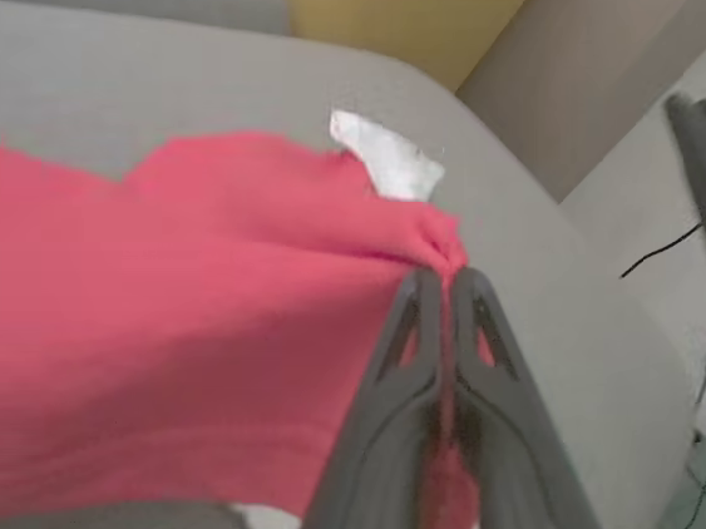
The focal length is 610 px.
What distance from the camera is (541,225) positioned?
53.5 cm

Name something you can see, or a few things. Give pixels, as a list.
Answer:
- red fabric (16, 311)

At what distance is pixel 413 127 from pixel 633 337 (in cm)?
26.2

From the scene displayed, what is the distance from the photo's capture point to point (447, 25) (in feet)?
2.676

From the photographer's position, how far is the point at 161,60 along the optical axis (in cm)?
41.5

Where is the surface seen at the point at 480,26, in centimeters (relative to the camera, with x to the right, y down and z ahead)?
(18.1, -33.8, 84.5)

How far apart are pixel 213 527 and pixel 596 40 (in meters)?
0.779

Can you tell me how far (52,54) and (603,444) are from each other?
40.9cm

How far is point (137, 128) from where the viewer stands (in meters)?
0.352

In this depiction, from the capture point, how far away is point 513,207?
52.8 centimetres

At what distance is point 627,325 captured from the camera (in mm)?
500

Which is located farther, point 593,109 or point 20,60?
point 593,109

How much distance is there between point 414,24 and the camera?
2.581 feet

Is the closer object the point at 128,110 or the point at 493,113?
the point at 128,110

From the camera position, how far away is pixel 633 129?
96.7 centimetres

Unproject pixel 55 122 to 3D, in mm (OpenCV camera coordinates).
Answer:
(-148, -72, 328)

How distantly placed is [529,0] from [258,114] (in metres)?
0.602

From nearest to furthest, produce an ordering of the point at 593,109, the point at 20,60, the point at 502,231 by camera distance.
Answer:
the point at 20,60
the point at 502,231
the point at 593,109
